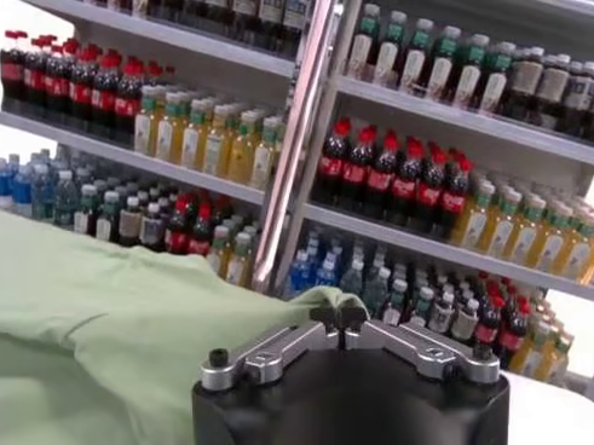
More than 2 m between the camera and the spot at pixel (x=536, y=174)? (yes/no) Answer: no
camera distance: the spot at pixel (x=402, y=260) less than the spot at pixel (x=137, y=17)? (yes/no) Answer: no
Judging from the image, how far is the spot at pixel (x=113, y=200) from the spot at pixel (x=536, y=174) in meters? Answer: 1.38 m
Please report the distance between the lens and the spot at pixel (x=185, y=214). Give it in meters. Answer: 1.22 m
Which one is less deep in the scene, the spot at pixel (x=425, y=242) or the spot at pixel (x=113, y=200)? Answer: the spot at pixel (x=425, y=242)
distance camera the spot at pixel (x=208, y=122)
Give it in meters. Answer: 1.16 m
